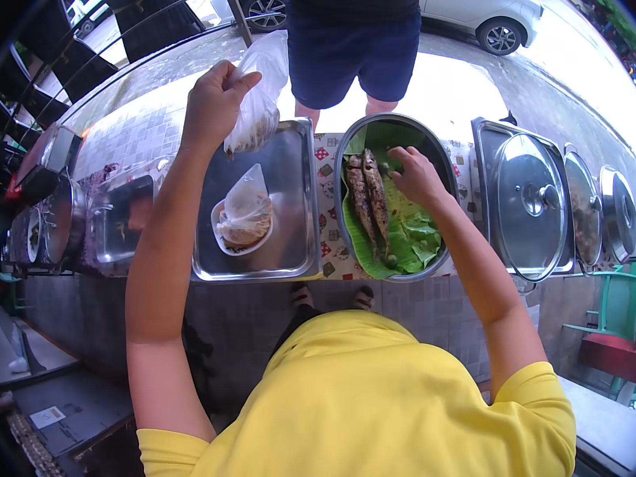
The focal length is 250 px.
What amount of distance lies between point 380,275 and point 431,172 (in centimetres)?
19.6

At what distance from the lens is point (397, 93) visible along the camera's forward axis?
2.351ft

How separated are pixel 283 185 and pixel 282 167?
4.3 centimetres

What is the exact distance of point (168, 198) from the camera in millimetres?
199

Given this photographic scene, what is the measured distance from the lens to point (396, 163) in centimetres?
42.4

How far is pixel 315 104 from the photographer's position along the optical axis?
64.9cm

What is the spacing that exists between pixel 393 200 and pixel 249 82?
362mm

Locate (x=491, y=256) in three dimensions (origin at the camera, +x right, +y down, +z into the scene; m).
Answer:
(0.239, 0.023, 0.276)

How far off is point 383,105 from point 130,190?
0.89m

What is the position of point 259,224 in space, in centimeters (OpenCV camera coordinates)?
(-9.8, -2.4, 40.2)

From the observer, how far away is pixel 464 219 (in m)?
0.32

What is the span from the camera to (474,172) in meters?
0.47

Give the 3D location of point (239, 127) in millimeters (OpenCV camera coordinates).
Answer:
(-95, -133, 262)

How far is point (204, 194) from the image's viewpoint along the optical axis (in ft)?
1.50

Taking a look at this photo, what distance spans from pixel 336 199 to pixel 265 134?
7.18 inches

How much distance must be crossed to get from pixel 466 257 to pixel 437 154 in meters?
0.28

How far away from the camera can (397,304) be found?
128.7 centimetres

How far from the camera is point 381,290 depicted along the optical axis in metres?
1.30
